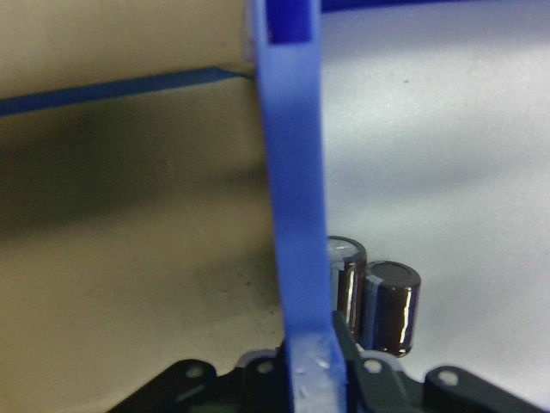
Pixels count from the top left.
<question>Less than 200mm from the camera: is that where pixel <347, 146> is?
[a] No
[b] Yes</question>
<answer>[a]</answer>
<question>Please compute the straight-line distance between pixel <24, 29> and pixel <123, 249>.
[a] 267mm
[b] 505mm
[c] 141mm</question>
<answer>[c]</answer>
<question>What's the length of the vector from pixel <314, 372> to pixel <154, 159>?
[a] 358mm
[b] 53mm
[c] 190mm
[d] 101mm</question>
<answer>[c]</answer>
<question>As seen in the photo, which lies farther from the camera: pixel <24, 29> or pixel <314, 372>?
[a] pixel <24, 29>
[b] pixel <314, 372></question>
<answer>[a]</answer>
